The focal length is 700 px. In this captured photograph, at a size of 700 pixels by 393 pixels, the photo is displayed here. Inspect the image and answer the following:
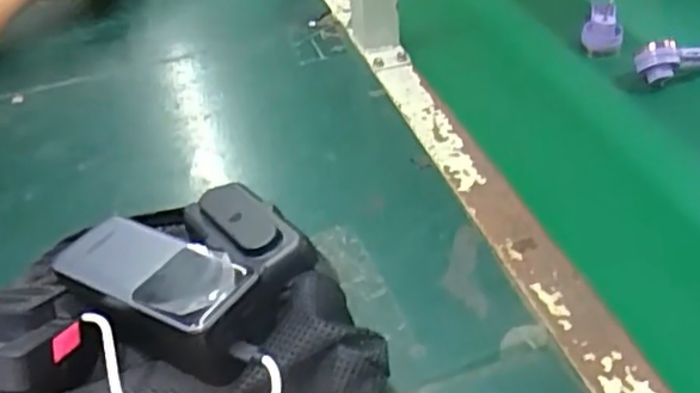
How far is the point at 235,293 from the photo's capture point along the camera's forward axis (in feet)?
1.26

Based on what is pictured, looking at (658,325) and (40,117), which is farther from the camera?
(40,117)

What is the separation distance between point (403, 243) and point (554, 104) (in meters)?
0.26

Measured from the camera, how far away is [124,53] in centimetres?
71.0

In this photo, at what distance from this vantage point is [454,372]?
16.22 inches

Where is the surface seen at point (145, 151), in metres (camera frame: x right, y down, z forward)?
(-0.165, -0.037, 0.581)

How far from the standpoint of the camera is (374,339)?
0.39 m

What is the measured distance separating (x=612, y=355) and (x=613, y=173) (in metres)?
0.22

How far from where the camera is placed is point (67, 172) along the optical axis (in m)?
0.56

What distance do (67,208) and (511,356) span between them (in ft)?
1.13

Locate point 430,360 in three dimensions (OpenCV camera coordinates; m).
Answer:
(0.048, 0.098, 0.420)

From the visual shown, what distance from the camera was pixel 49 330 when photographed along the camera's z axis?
399mm

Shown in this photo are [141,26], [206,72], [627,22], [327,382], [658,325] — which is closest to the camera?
[327,382]

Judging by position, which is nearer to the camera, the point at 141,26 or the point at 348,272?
the point at 348,272

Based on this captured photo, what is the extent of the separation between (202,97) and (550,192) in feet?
1.05

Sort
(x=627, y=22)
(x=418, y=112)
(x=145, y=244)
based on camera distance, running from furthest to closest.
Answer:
(x=627, y=22), (x=418, y=112), (x=145, y=244)

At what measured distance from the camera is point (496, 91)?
2.244ft

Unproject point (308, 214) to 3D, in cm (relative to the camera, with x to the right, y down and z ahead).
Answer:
(-3.0, 1.3, 52.3)

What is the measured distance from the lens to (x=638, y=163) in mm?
581

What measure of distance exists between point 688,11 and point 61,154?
2.336 feet

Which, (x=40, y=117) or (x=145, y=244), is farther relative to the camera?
(x=40, y=117)

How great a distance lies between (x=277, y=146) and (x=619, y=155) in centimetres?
29.2

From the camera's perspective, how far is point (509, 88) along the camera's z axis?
2.251 feet
